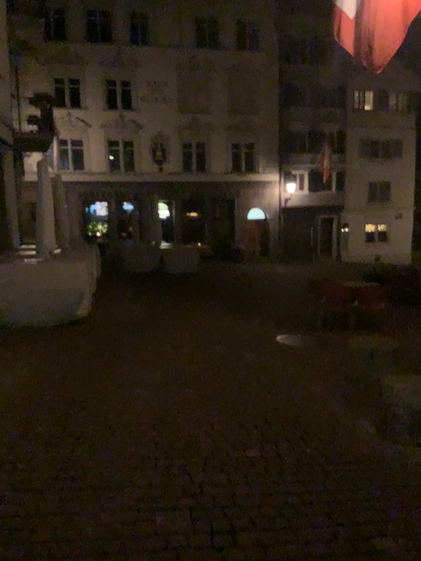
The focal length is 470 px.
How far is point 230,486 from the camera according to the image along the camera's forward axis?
2707 millimetres

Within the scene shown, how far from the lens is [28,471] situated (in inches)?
111

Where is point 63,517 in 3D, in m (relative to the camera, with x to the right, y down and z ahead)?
(-0.74, 1.24, 2.39)

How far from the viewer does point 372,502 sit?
2604 mm

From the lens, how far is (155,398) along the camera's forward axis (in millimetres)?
4051

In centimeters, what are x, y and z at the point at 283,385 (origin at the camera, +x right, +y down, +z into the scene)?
(70, 107, 453)

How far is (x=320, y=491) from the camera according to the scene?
106 inches

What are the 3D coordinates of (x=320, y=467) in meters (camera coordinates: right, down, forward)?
(0.70, 1.22, 2.98)

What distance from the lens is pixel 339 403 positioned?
4102mm

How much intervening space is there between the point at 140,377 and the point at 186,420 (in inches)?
43.9

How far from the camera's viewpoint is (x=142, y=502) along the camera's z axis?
253 cm

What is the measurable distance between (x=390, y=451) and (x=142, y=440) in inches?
66.2

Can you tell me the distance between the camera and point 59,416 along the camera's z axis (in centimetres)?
360

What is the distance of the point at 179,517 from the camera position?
7.91 ft
